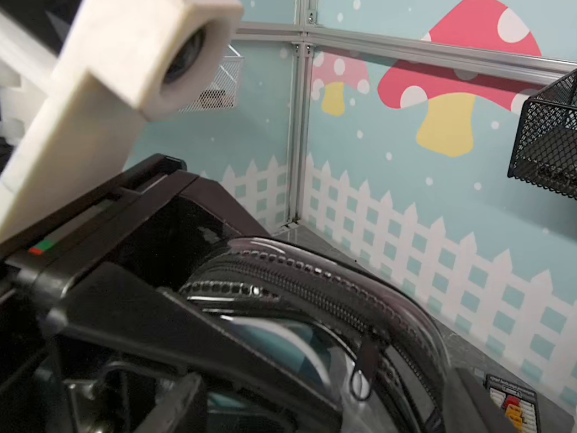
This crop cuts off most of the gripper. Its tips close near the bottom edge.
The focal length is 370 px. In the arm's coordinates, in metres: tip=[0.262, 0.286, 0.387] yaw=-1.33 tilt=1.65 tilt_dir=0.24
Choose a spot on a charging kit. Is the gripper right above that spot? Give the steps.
Charging kit: at (246, 421)
Going straight down, the gripper lands at: (319, 422)
Offset right in the image ~ -0.021 m
Offset up in the image ~ 0.004 m
Image right, in the arm's axes = (cos(yaw), sin(yaw)) = (cos(-1.33), sin(-1.33)) = (0.238, -0.971)
Image up, in the arm's axes = (-sin(yaw), cos(yaw)) = (0.971, 0.238)
Move = offset right * image right + offset up * image up = -0.021 * (0.238, -0.971) + 0.004 * (0.971, 0.238) = (-0.001, 0.021) m
Goal = tip + move = (0.262, 0.286) + (-0.001, 0.021) = (0.261, 0.307) m
Length of the move = sqrt((-0.001)**2 + 0.021**2) = 0.021 m
Lined up (within 0.02 m)? 0.021 >= 0.02, so no
